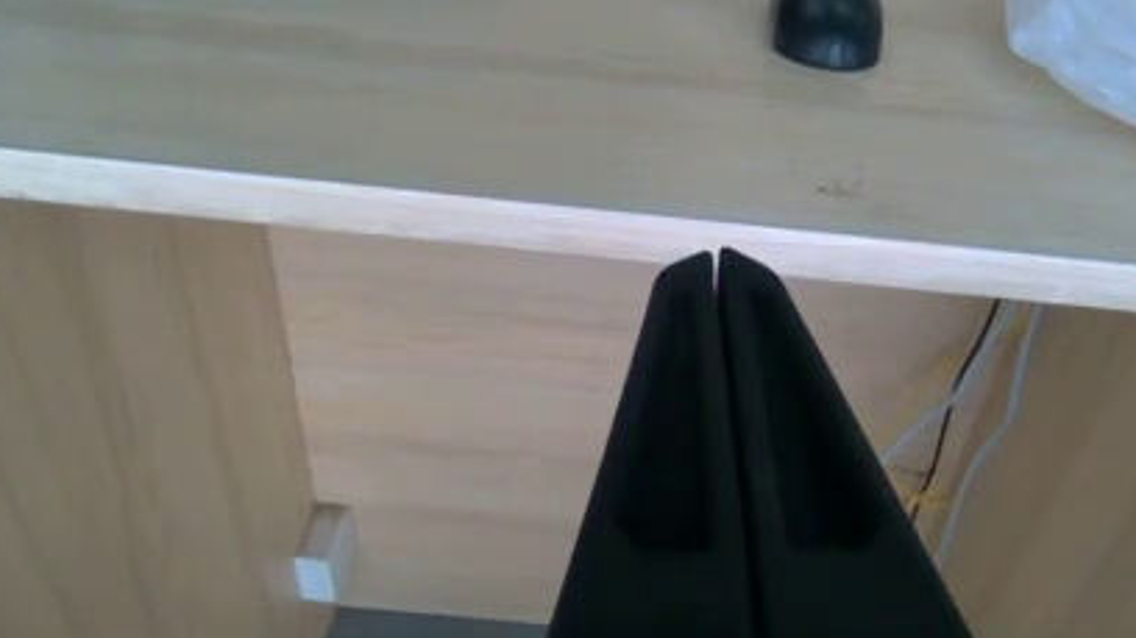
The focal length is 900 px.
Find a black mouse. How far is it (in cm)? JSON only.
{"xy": [822, 4], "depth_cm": 42.2}
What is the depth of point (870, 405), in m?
0.959
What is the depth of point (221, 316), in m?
0.794
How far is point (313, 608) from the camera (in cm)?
112.4
